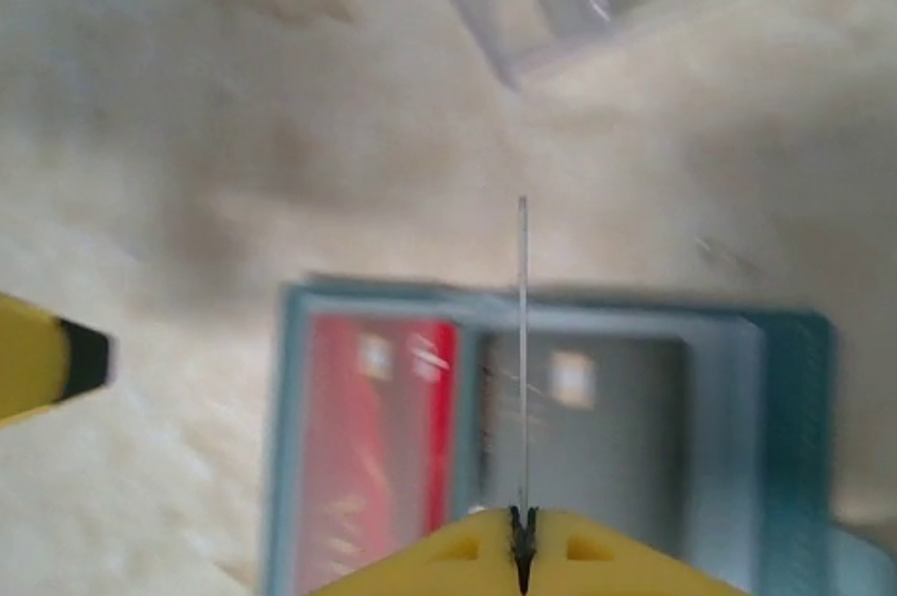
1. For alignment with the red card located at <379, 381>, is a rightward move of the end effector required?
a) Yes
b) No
b
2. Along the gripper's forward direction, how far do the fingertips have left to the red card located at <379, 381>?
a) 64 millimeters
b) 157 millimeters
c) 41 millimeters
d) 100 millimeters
d
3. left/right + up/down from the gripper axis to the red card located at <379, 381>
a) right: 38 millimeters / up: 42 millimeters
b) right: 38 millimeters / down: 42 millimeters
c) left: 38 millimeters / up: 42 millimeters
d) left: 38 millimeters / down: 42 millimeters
d
